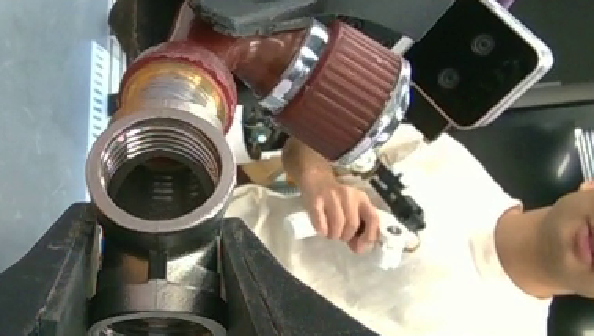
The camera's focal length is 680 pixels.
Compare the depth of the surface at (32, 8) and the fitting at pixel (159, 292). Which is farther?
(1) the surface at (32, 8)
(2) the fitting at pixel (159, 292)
1

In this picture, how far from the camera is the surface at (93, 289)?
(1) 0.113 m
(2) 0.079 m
1

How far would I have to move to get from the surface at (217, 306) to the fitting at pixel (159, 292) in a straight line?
0.011 m

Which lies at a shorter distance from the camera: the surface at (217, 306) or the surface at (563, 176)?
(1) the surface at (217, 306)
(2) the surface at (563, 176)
1

